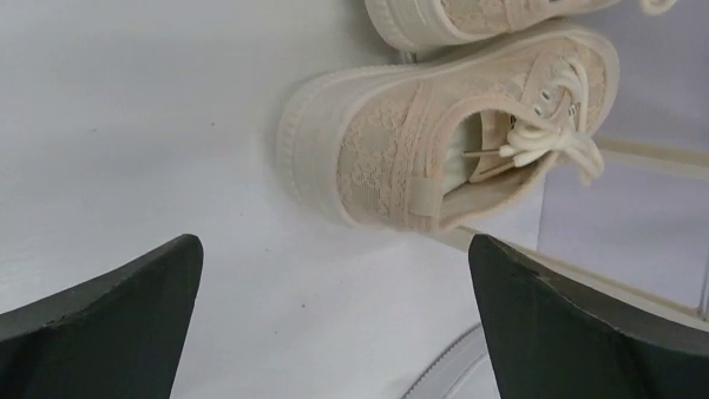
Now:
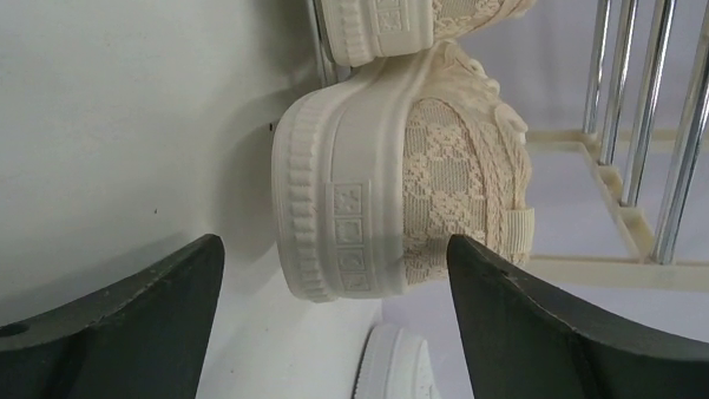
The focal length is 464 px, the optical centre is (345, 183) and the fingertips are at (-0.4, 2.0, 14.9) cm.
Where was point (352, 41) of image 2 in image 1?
[389, 31]
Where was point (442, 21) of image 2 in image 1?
[456, 17]
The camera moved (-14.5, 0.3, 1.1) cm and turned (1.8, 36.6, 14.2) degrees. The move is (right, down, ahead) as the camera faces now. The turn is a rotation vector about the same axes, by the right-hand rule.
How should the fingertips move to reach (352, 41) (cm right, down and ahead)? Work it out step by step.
In image 1: (389, 31)
Lens distortion: small
Without the rotation = (389, 31) rotated by (-1.8, -36.6, -14.2) degrees = (20, 55)
Shift in x = 20 - 352 = -332 px
Pixels from centre = 20 - 345 = -325 px
Depth = (focal length * move right - pixels from centre * move ahead) / shift = (464 * (-14.5) - (-325) * 1.1) / (-332) = (-6728 - (-357.5)) / (-332) = -6370.5 / (-332) = 19.2 cm
Right of the camera = (x - centre x) * depth / focal length = (352 - 345) * 19.2 / 464 = 0.3 cm
Down from the camera = (y - centre y) * depth / focal length = (41 - 183) * 19.2 / 464 = -5.9 cm
Offset = (right, down, depth) - fingertips = (0.3, -5.9, 19.2) - (-0.4, 2.0, 14.9) = (0.7, -7.9, 4.3) cm
Would the fingertips close on that exact spot? no
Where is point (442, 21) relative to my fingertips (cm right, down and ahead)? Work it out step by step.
In image 1: (456, 17)
Lens distortion: small
Without the rotation = (456, 17) rotated by (-1.8, -36.6, -14.2) degrees = (102, 36)
Shift in x = 102 - 442 = -340 px
Pixels from centre = 102 - 345 = -243 px
Depth = (focal length * move right - pixels from centre * move ahead) / shift = (464 * (-14.5) - (-243) * 1.1) / (-340) = (-6728 - (-267.3)) / (-340) = -6460.7 / (-340) = 19.0 cm
Right of the camera = (x - centre x) * depth / focal length = (442 - 345) * 19.0 / 464 = 4.0 cm
Down from the camera = (y - centre y) * depth / focal length = (21 - 183) * 19.0 / 464 = -6.6 cm
Offset = (right, down, depth) - fingertips = (4.0, -6.6, 19.0) - (-0.4, 2.0, 14.9) = (4.4, -8.6, 4.1) cm
Would the fingertips close on that exact spot? no
